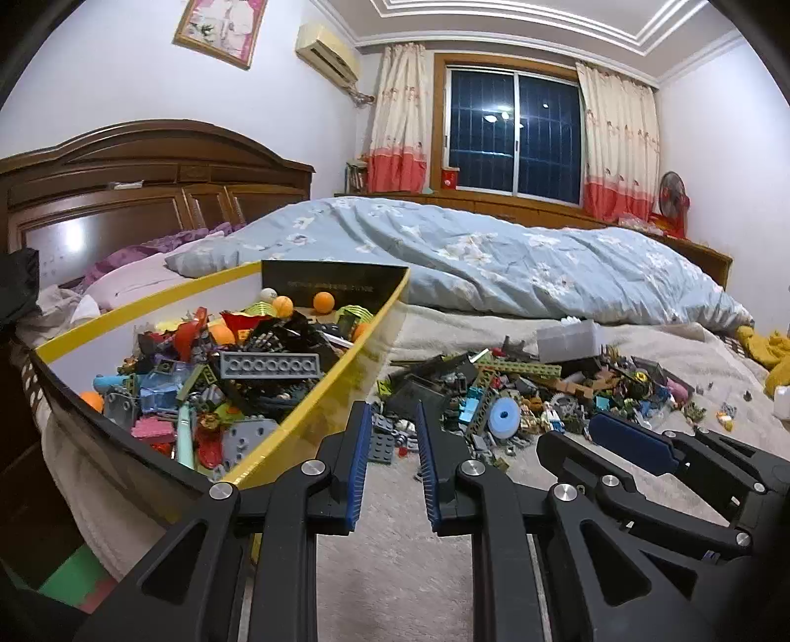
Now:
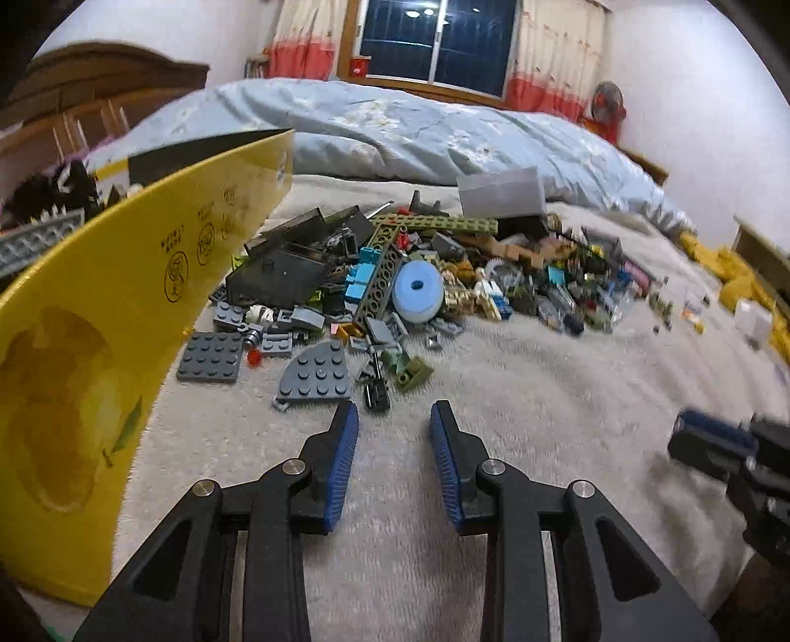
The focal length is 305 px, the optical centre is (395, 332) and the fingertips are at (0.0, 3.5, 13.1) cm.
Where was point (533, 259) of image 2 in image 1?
[586, 391]
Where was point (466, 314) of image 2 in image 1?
[533, 433]
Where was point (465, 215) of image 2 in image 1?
[540, 358]
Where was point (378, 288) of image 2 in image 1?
[480, 416]
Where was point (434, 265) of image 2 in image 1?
[516, 401]
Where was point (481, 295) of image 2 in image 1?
[545, 421]
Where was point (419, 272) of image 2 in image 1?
[506, 406]
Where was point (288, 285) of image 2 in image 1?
[423, 409]
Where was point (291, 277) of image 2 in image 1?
[424, 403]
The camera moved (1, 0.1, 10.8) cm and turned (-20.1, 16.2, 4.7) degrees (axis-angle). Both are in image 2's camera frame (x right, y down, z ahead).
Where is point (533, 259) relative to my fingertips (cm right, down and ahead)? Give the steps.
Match in image 1: (586, 391)
Lens distortion: too large to triangulate
Depth: about 21.8 cm
Right of the camera: about 10.9 cm
Down from the camera: about -5.8 cm
From the fingertips = (right, down, depth) - fingertips = (10.9, -5.8, 21.8) - (0.0, 3.5, 13.1) = (10.9, -9.3, 8.7) cm
Between the fingers? no
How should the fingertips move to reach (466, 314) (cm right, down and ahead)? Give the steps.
Match in image 1: (533, 433)
Lens distortion: too large to triangulate
Depth: about 18.2 cm
Right of the camera = (x - centre x) * depth / focal length = (466 - 395) * 18.2 / 305 = 4.2 cm
Down from the camera = (y - centre y) * depth / focal length = (314 - 332) * 18.2 / 305 = -1.1 cm
From the fingertips = (right, down, depth) - fingertips = (4.2, -1.1, 18.2) - (0.0, 3.5, 13.1) = (4.2, -4.6, 5.1) cm
Between the fingers? no
